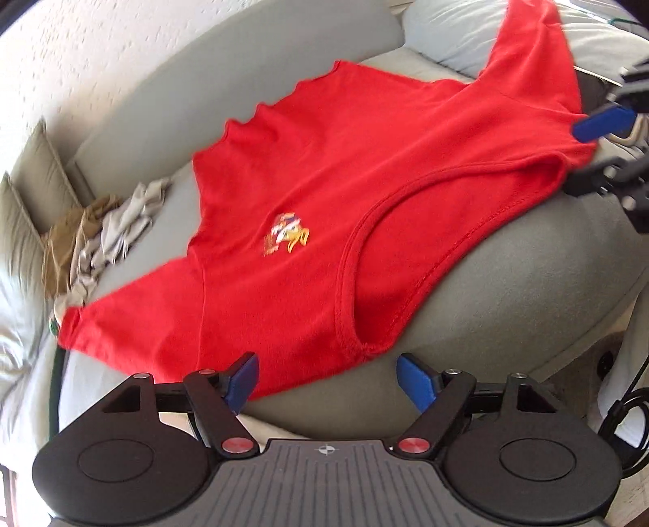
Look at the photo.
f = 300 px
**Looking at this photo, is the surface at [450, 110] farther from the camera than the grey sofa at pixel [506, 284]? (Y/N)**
Y

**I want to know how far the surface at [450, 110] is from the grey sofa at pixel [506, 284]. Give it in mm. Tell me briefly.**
I get 193 mm.

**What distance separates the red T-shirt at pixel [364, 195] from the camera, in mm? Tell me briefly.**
It's 215 mm away.

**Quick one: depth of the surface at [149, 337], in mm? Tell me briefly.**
228 mm or so.

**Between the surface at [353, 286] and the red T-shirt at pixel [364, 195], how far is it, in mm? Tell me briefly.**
Somewhere around 85 mm.

